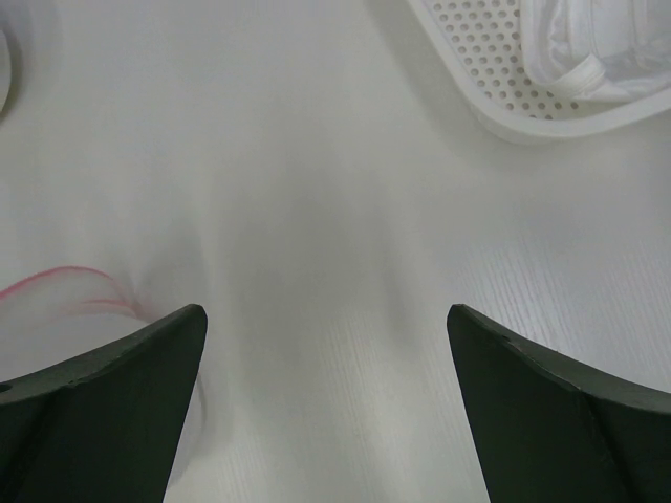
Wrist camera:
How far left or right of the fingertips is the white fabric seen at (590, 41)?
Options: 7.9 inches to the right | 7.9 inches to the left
7.9 inches to the right
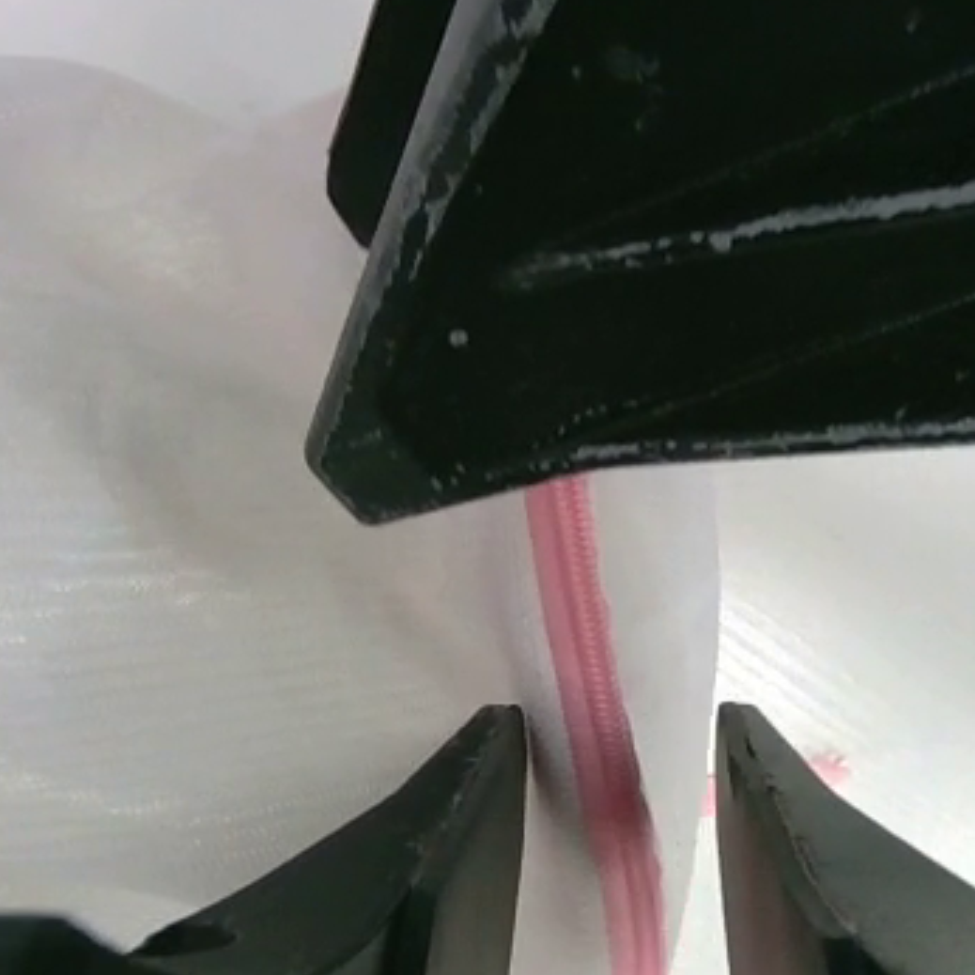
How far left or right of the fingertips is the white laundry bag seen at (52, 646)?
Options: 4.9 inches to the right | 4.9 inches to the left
4.9 inches to the left
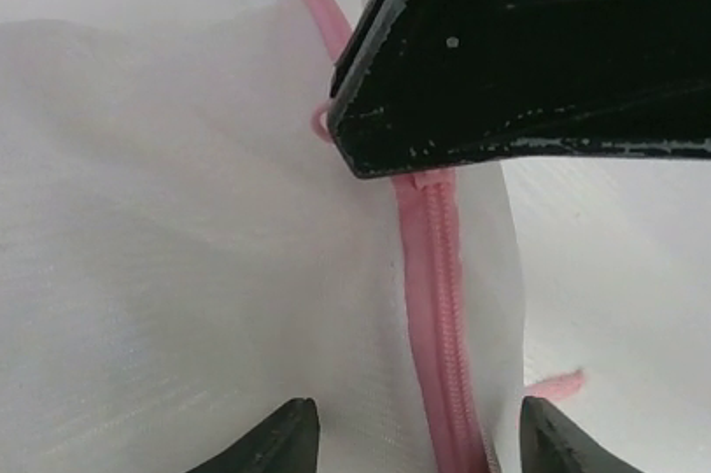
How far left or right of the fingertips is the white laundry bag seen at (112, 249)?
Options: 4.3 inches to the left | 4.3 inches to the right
4.3 inches to the left
